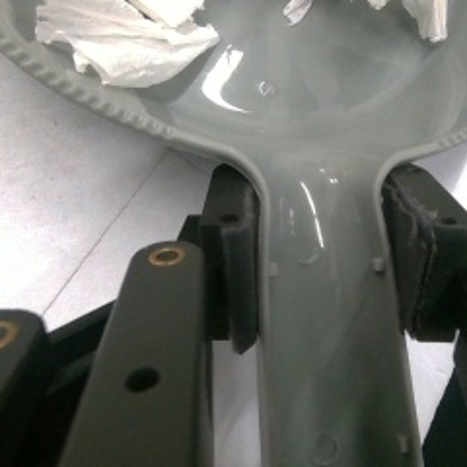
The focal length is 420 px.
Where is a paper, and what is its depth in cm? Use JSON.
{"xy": [137, 51], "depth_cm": 10.0}
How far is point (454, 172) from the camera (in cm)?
14.0
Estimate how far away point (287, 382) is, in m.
0.08
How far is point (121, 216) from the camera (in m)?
0.11
